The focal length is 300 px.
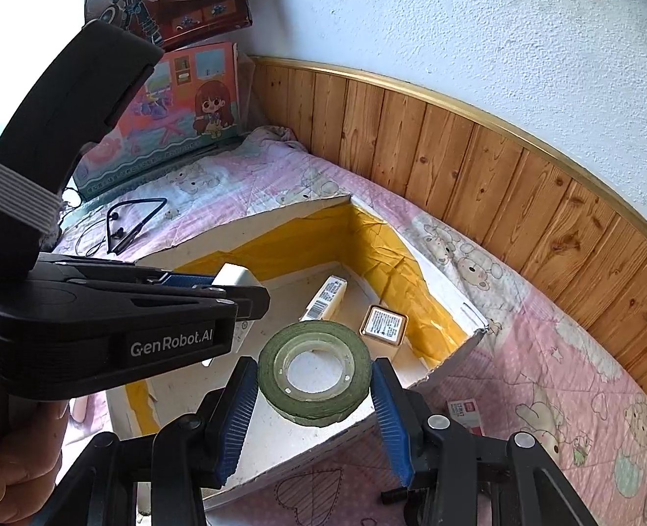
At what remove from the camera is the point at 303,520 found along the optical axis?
20.0 centimetres

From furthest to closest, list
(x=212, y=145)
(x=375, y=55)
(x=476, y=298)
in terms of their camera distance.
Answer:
1. (x=212, y=145)
2. (x=375, y=55)
3. (x=476, y=298)

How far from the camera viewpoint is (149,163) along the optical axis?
2.122ft

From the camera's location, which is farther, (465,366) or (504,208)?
(504,208)

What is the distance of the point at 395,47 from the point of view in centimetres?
43.4

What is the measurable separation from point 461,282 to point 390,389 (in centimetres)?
39.0

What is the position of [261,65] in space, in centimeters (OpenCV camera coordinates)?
(-15.8, -52.8, 66.3)

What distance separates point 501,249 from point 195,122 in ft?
2.50

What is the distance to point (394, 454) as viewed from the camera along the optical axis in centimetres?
7.5

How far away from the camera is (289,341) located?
0.13 m

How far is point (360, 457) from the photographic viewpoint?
0.822 feet

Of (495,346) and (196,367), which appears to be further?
(495,346)

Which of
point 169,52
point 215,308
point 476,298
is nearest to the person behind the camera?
point 215,308

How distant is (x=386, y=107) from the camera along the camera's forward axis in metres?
0.51

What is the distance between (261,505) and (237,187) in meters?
0.54

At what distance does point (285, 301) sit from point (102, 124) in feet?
1.11

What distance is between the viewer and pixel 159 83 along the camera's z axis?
0.55 m

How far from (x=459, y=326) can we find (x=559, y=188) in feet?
1.02

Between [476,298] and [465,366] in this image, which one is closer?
[465,366]

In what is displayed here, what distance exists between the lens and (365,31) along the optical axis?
1.476ft

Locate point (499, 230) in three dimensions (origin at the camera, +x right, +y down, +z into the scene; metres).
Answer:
(0.311, -0.063, 0.468)

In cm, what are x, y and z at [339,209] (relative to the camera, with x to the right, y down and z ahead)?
(2.0, -6.5, 36.6)

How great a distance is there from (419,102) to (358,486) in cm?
56.6
